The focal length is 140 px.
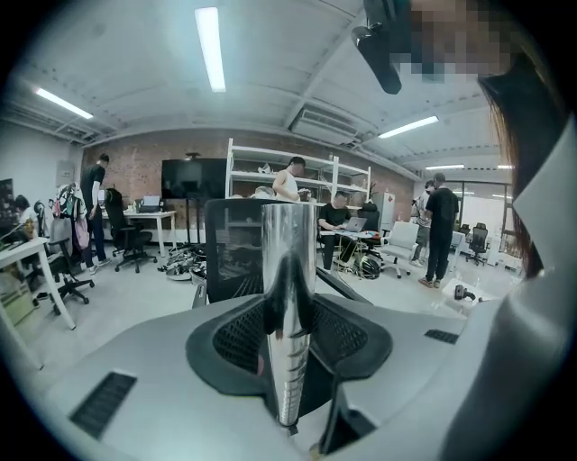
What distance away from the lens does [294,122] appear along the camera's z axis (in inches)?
104.17

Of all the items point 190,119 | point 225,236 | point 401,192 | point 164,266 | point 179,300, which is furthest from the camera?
point 401,192

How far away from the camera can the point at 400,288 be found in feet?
5.25

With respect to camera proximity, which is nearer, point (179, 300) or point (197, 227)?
point (179, 300)

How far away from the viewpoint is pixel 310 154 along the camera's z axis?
3206 millimetres

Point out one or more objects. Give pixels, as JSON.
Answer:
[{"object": "wand", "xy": [288, 270]}]

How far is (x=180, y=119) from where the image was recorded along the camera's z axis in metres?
2.10

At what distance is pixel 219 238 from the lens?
52.7cm

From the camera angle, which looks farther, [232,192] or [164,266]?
[232,192]

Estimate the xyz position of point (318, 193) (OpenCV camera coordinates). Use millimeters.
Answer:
(780, -914, 3382)

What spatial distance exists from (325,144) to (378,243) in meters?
2.77

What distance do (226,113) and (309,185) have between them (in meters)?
2.59

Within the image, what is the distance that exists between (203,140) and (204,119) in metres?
0.53

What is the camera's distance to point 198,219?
2.46 m

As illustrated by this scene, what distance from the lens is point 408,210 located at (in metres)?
4.86

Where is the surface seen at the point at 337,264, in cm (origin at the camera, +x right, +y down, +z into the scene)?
(86.7, 62.1, 228.1)

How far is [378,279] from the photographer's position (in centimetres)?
186.8

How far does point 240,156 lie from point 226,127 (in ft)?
2.94
